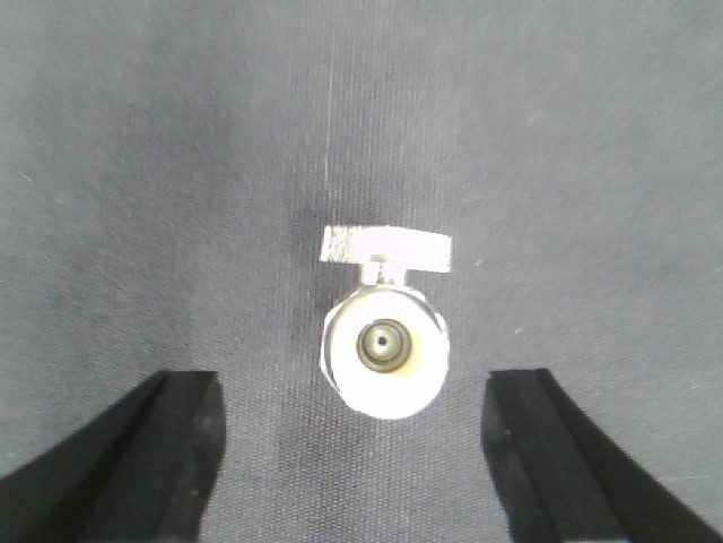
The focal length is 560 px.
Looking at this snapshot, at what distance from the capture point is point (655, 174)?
0.26 metres

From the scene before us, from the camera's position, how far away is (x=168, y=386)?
0.10 m

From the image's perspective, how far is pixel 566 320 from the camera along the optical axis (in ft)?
0.86

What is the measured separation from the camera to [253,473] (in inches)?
10.23

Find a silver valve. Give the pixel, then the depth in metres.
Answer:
(384, 356), 0.188 metres

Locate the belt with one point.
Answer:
(137, 170)

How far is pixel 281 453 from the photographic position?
0.26m

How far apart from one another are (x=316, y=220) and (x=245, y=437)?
107 millimetres

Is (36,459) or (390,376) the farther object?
(390,376)

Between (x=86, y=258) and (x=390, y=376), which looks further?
(x=86, y=258)

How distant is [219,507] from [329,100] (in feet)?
0.65

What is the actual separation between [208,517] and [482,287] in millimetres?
164

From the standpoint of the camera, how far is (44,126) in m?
0.27

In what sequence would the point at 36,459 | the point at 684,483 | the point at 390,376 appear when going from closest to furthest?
the point at 36,459, the point at 390,376, the point at 684,483

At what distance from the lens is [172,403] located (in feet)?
0.31

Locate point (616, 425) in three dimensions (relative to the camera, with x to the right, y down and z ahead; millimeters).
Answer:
(124, 83, 259)

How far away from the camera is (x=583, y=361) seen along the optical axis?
26.1cm

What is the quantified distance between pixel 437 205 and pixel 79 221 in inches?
6.73

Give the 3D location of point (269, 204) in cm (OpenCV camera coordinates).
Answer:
(-3.8, -2.0, 26.8)
